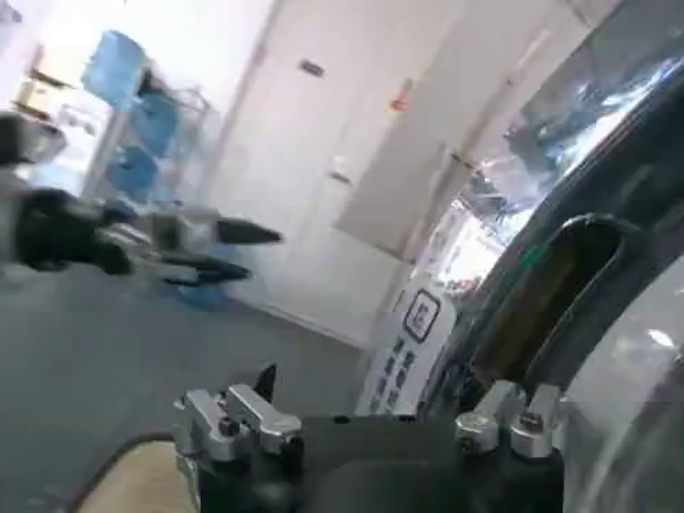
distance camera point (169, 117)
2.804 meters
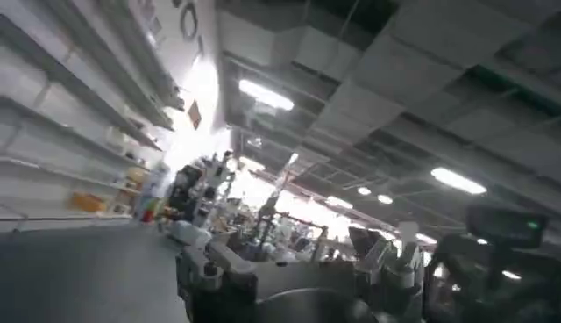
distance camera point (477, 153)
4.400 meters
